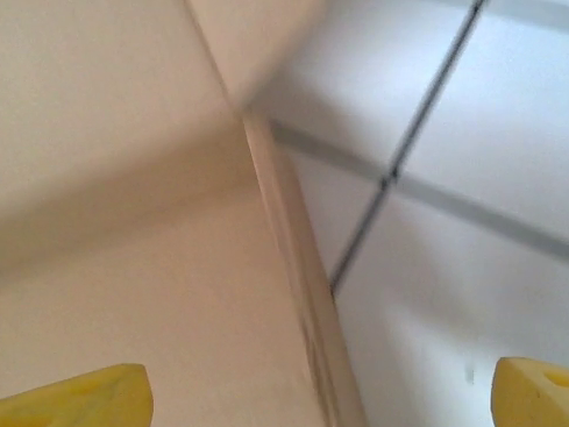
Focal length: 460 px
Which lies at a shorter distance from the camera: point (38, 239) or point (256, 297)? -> Point (256, 297)
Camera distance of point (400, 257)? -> Approximately 18.8 centimetres
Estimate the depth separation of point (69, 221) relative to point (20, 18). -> Approximately 6.4 centimetres
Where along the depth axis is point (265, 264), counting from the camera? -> Approximately 20.6 centimetres
